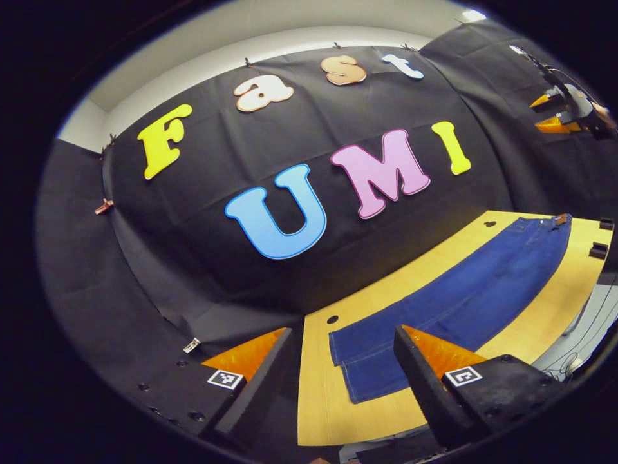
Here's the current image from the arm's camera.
- I want to know how far the surface at (360, 336) is from the camera. A rough figure will do.
- 21 in
- Estimate the distance that separates the surface at (416, 142) and the surface at (324, 290). A rough figure will do.
- 32 in
- Can you estimate how far the surface at (430, 242) is from the surface at (324, 305)? A rough figure will do.
- 22 in
- Are the camera and the surface at (416, 142) separated by more than 70 in?
- no
- Of the surface at (324, 305) and the surface at (411, 319), which is a longer way from the camera?
- the surface at (324, 305)
- Any idea how far the surface at (402, 197) is from the surface at (360, 336)? A rough figure will do.
- 24 in
- Report the depth value at the surface at (324, 290). A rough figure will do.
- 32 in
- Camera-to-surface at (402, 197) range? A rough figure will do.
- 30 in
